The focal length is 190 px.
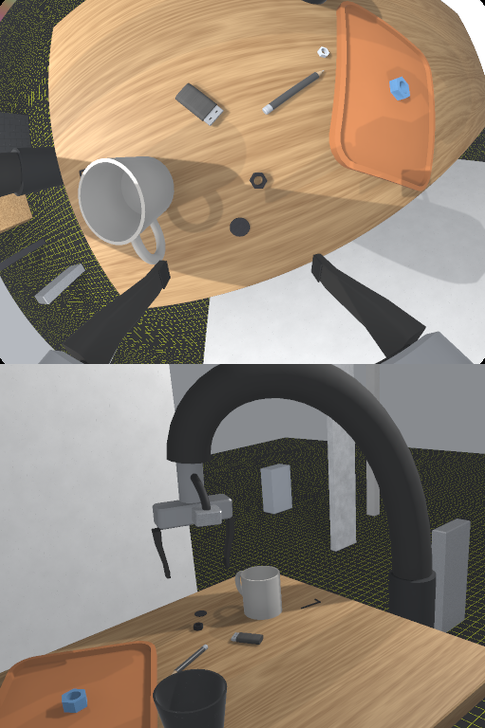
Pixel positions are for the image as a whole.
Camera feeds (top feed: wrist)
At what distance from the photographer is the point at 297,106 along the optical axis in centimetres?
19.3

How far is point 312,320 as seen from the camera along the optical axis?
1.194ft

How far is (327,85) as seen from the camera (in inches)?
7.54

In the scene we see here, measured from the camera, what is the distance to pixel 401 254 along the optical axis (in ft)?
1.325

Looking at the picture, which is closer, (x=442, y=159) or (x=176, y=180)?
(x=176, y=180)

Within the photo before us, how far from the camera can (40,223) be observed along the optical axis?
2.603 feet

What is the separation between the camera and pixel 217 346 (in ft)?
1.196

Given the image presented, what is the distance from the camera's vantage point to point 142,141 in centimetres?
18.7

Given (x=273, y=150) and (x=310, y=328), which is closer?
(x=273, y=150)

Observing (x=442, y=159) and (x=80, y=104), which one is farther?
(x=442, y=159)

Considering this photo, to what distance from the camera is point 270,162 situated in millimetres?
201

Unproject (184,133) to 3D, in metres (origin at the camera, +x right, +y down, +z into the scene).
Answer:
(-0.062, -0.053, 0.190)

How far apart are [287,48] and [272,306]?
605mm

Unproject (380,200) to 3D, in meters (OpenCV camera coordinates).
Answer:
(0.201, 0.027, 0.219)

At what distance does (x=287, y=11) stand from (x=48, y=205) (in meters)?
1.585

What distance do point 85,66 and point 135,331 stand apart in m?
1.685

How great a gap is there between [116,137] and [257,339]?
529 mm
